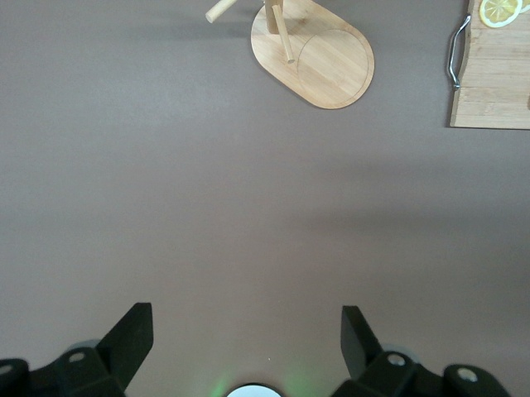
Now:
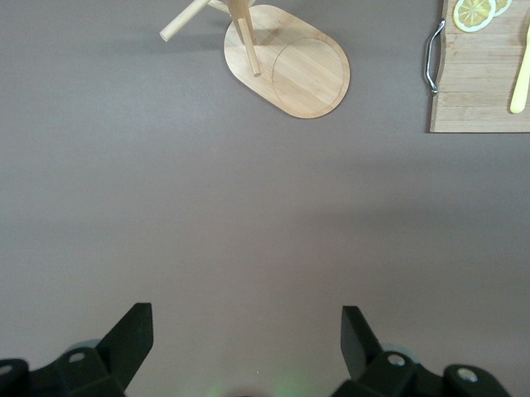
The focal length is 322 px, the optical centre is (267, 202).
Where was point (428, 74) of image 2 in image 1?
[451, 68]
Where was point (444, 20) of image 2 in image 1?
[470, 15]
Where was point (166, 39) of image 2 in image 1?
[211, 20]
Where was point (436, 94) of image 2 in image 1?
[458, 89]
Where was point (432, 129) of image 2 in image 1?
[452, 123]
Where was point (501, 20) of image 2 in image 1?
[526, 16]
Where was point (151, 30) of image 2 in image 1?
[178, 16]
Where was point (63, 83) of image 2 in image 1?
[89, 66]
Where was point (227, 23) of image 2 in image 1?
[255, 11]
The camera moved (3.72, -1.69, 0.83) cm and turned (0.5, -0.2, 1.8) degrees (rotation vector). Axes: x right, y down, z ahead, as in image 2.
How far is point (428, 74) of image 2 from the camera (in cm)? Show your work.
Match in image 1: (451, 68)
Lens distortion: small
Without the rotation = (451, 68) rotated by (-0.5, 0.2, -1.8) degrees = (448, 65)
Disparity in x = 448 - 428 = 20 px
Pixels from centre = 448 - 267 = 181 px
Depth = (focal length * move right - pixels from centre * move ahead) / disparity = (322 * 3.72 - 181 * 0.83) / 20 = (1197.84 - 150.23) / 20 = 1047.61 / 20 = 52.4 cm
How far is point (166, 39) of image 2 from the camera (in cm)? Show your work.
Match in image 1: (211, 20)
Lens distortion: small
Without the rotation = (211, 20) rotated by (-0.5, 0.2, -1.8) degrees = (207, 26)
Disparity in x = 207 - 166 = 41 px
Pixels from centre = 207 - 267 = -60 px
Depth = (focal length * move right - pixels from centre * move ahead) / disparity = (322 * 3.72 - (-60) * 0.83) / 41 = (1197.84 - (-49.8)) / 41 = 1247.64 / 41 = 30.4 cm
